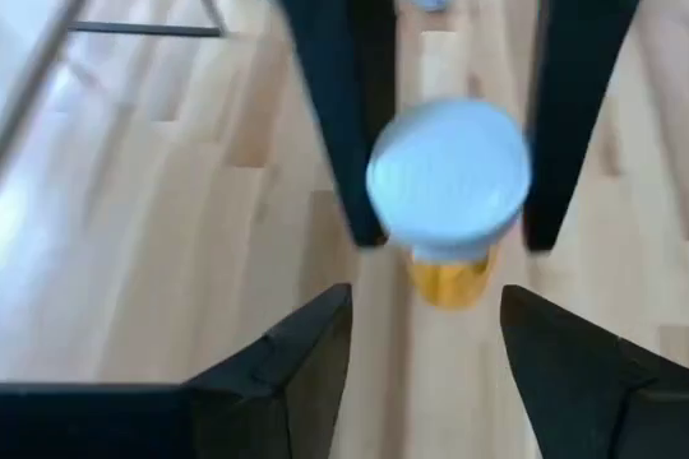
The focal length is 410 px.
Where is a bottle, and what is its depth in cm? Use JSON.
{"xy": [449, 163], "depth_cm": 7.6}
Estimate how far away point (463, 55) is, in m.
0.407
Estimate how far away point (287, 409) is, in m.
0.057
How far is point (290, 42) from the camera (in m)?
0.412
